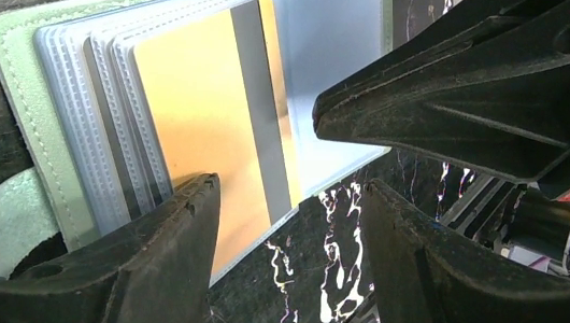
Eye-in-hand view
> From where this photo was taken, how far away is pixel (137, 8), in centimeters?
The camera is 13.1 centimeters from pixel (137, 8).
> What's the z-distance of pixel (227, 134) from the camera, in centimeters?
The camera is 16.3 centimeters from pixel (227, 134).
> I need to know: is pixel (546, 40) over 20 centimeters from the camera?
no
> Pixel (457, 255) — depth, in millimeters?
Maybe 84 millimeters.
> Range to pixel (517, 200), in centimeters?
About 45.4 centimeters.
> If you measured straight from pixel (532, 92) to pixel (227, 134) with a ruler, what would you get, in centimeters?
10.1 centimeters
